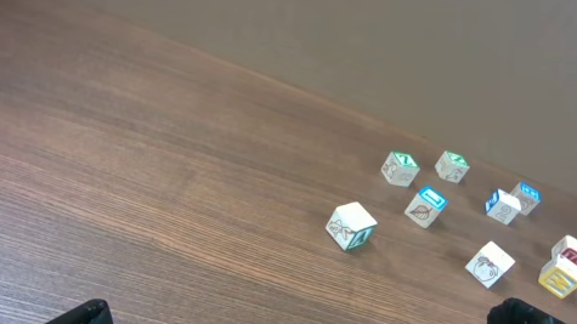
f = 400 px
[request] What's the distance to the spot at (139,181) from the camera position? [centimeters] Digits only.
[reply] 35
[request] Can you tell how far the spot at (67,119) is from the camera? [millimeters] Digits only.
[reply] 379
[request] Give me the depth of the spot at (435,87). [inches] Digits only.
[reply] 23
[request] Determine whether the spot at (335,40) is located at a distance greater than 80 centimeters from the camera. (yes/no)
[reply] No
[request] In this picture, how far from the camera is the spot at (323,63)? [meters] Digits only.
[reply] 0.60
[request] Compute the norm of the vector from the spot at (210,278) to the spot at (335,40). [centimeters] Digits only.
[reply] 41
